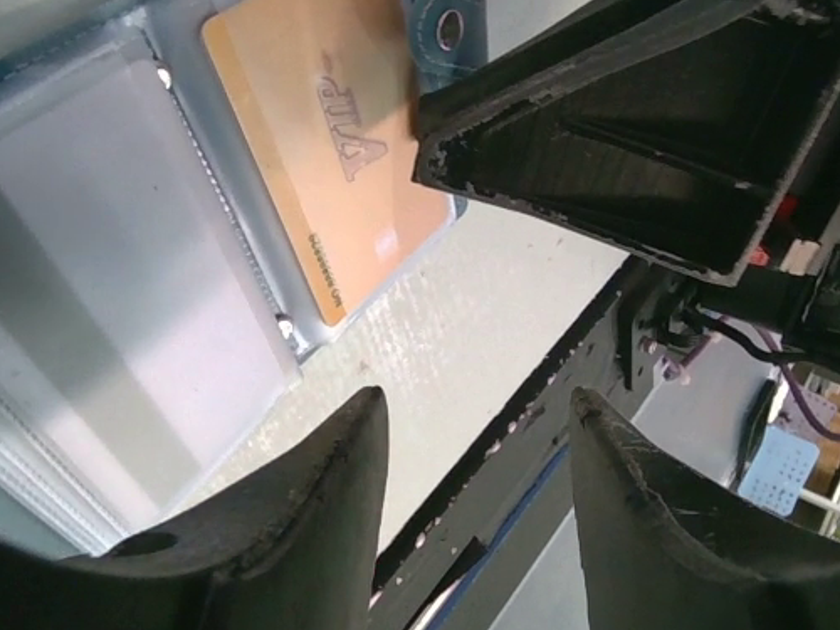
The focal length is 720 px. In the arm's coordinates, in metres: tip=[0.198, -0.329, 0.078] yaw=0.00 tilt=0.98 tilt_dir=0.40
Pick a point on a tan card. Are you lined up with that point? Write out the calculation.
Tan card: at (309, 52)
Going straight down, the gripper lands at: (283, 310)
Offset right in the image ≈ 0.018 m
Offset up in the image ≈ 0.059 m
Image right, in the arm's axes = (cos(yaw), sin(yaw)) = (cos(0.00), sin(0.00)) = (1.000, 0.000)
Image up, in the arm's axes = (-sin(yaw), cos(yaw)) = (0.000, 1.000)
Move = offset right · image right + offset up · image up = 0.018 · (1.000, 0.000) + 0.059 · (0.000, 1.000) = (0.018, 0.059) m
Goal = tip + move = (0.198, -0.329) + (0.018, 0.059) = (0.216, -0.270) m
Length of the move = √(0.018² + 0.059²) = 0.062 m
Lined up (within 0.02 m)? 0.062 ≥ 0.02, so no
